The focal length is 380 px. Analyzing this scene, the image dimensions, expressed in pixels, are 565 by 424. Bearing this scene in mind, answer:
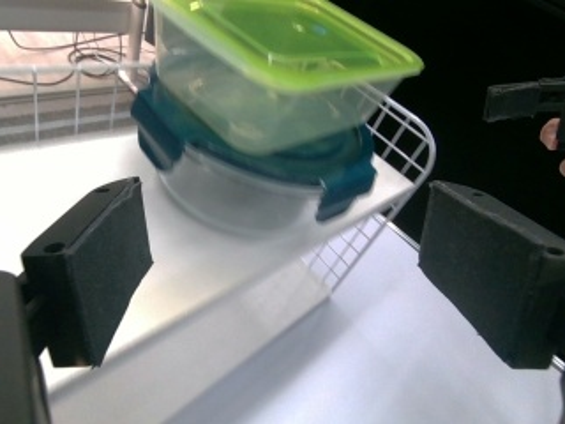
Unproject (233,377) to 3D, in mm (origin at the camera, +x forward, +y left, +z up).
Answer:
(385, 50, -167)

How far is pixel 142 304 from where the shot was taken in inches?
7.32

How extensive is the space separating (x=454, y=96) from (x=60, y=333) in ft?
4.186

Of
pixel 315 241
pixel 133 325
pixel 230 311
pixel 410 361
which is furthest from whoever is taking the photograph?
pixel 410 361

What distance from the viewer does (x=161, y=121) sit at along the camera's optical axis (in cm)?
19.3

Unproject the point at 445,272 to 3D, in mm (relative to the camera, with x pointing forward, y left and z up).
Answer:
(104, -43, -16)

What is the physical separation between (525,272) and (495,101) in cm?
24.5

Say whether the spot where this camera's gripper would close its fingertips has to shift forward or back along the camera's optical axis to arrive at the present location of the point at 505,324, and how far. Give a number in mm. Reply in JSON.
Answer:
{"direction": "back", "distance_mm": 23}

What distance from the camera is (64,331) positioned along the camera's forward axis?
0.242 ft

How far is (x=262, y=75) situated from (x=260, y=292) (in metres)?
0.340

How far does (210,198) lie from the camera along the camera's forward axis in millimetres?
222

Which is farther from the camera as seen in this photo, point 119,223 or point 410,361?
point 410,361

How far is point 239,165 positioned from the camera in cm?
19.0

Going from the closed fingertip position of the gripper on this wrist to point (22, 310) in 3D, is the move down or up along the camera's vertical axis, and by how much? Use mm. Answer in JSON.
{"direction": "down", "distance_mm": 21}

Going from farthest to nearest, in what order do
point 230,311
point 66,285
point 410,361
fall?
point 410,361, point 230,311, point 66,285

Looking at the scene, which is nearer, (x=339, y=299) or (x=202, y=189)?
(x=202, y=189)

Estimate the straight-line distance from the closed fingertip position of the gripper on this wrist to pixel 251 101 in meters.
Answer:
0.080

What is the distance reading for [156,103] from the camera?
200 mm

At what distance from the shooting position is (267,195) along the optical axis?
21.5cm

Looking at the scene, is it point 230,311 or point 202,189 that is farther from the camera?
point 230,311

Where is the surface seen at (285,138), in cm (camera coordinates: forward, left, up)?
(19.1, -0.1, 3.6)

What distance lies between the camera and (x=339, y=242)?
60.1cm

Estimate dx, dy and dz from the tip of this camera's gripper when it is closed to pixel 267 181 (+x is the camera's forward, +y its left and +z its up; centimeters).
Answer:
(8.8, 0.6, 1.1)

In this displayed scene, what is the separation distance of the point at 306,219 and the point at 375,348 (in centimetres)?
28.1

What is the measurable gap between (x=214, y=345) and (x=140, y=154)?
0.214m

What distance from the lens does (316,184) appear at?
0.657ft

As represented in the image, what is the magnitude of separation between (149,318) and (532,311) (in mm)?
157
